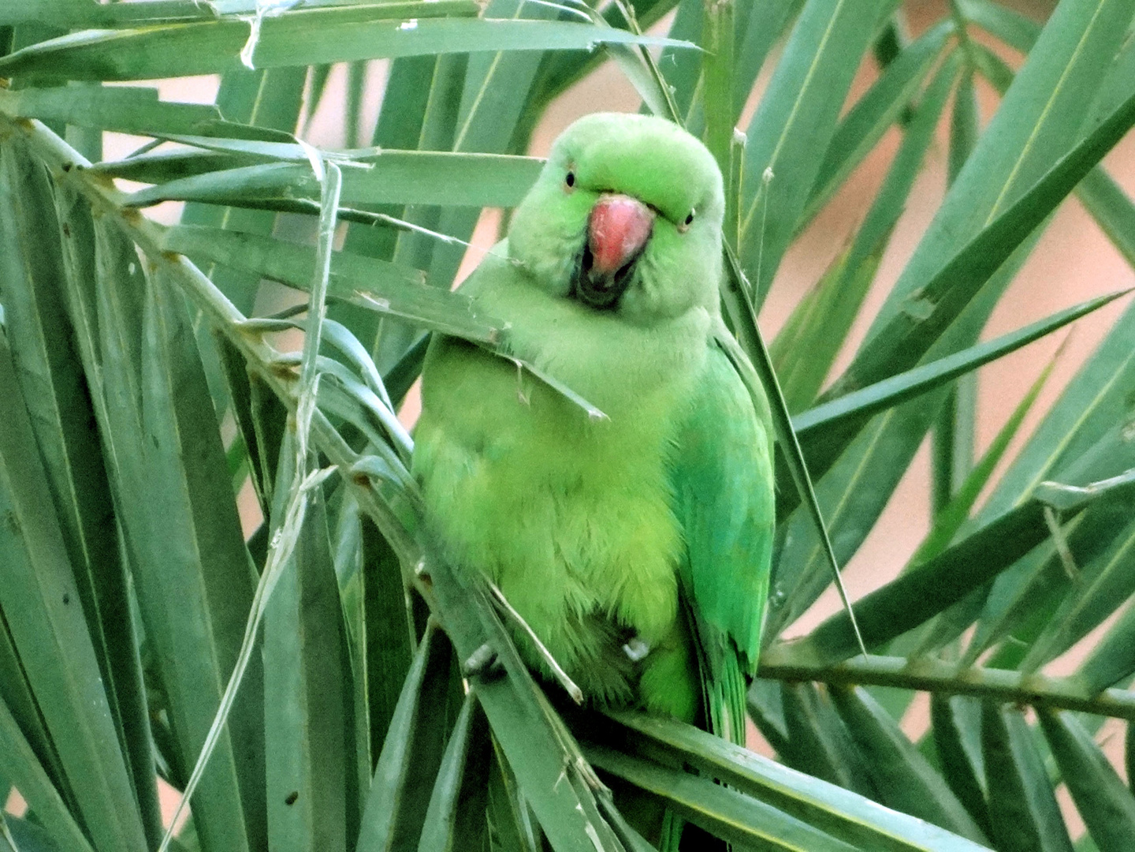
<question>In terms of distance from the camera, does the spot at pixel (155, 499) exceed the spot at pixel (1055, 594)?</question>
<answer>No.</answer>
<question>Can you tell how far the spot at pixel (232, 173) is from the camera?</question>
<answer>44.8 cm.</answer>
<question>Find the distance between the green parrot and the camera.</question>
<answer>50.8 cm.</answer>
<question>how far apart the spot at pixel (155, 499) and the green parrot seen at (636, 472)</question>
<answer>13.8 cm.</answer>
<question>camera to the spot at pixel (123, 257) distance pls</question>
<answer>47.0 cm.</answer>
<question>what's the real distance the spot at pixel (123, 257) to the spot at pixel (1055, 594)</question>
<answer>30.7 cm.</answer>
